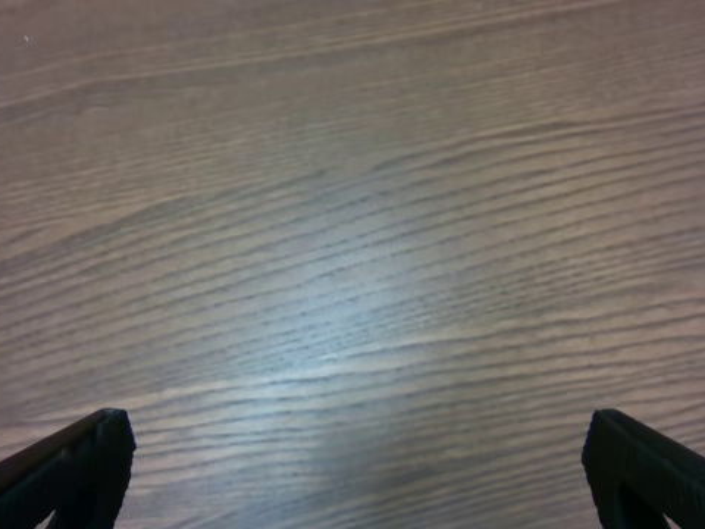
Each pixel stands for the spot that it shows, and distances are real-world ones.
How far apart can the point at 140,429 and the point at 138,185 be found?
15.5 centimetres

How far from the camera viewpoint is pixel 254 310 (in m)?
0.29

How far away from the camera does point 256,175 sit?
315 millimetres

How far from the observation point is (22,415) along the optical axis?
0.28 m

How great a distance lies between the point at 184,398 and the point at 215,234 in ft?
0.34

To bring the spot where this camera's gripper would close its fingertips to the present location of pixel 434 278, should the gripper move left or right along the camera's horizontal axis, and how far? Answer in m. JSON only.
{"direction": "right", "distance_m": 0.051}

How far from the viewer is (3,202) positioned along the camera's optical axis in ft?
1.03

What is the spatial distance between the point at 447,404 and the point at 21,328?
265 mm

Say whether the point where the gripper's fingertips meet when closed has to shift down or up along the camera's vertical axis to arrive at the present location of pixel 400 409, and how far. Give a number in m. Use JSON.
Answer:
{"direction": "down", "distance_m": 0.050}

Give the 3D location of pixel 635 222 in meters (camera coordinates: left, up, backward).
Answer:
(-0.179, 0.027, -0.301)

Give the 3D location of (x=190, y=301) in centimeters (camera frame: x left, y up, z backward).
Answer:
(10.1, -2.3, -29.5)

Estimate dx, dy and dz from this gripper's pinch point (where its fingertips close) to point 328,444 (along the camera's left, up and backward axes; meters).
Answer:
(0.013, -0.069, -0.179)

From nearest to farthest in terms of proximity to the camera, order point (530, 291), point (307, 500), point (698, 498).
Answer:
1. point (698, 498)
2. point (307, 500)
3. point (530, 291)

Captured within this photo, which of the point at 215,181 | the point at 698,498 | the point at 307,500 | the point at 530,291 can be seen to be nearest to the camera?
the point at 698,498

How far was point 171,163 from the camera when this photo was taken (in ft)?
1.04

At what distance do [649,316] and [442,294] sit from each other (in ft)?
0.41

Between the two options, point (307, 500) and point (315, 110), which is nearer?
point (307, 500)

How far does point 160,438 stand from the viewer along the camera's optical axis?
27.7 cm

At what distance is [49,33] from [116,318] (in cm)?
22.4

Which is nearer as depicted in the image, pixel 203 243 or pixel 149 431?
pixel 149 431

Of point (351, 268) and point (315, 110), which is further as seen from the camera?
point (315, 110)

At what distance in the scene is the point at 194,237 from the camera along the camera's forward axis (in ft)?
1.00

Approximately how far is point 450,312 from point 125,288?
20.3 centimetres

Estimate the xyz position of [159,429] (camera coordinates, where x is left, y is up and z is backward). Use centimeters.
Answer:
(11.3, -9.7, -27.8)

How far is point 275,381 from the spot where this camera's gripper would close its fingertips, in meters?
0.20

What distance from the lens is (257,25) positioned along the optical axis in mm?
343

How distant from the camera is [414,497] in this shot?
266 mm
